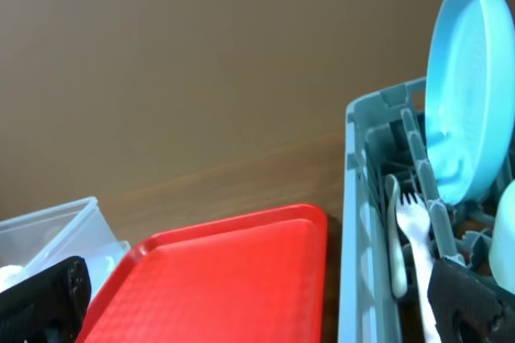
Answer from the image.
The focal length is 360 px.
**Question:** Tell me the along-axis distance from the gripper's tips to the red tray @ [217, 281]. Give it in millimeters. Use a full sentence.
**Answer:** The approach depth from the fingertips to the red tray @ [217, 281] is about 226 mm.

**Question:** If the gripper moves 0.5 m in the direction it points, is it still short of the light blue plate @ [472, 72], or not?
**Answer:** nope

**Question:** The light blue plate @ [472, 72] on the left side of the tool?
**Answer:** nope

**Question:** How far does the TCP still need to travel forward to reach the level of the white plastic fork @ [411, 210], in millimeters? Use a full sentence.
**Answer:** Measured along the approach axis, the fingertips are short of the white plastic fork @ [411, 210] by 184 mm.

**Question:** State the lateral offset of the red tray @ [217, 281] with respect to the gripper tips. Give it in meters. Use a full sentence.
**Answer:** To line the gripper up with the red tray @ [217, 281], it needs to move 0.05 m to the left.

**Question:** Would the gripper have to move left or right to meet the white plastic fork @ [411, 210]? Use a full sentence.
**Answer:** To center on the white plastic fork @ [411, 210], the arm must translate right.

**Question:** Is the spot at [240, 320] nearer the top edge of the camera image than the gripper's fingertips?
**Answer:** Nope.

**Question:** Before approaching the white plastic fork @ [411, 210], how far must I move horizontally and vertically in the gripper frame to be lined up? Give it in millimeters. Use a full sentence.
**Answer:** Aligning the claw with the white plastic fork @ [411, 210] in the gripper's own frame takes 129 mm to the right and 108 mm down.

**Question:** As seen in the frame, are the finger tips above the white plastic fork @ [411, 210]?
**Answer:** Nope.

